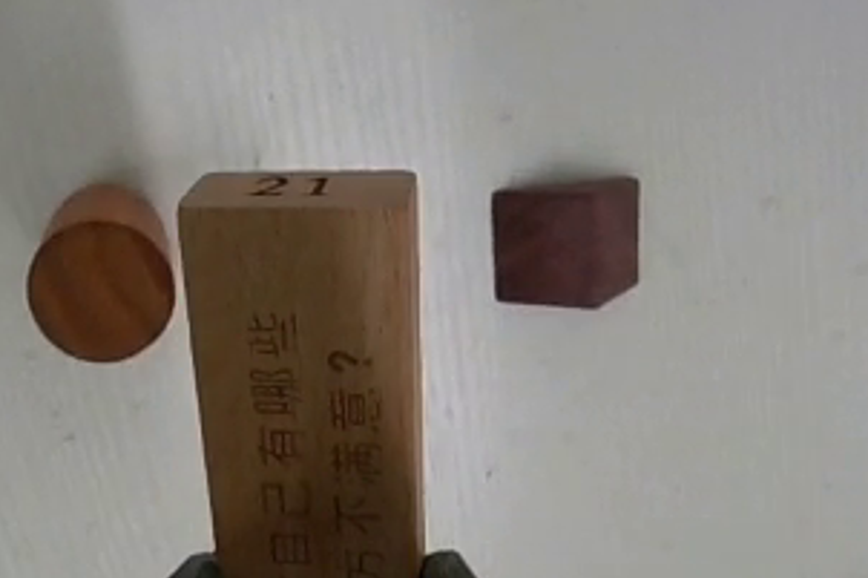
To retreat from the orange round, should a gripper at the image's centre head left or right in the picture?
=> right
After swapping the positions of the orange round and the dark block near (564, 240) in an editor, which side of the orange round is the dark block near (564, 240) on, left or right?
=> left
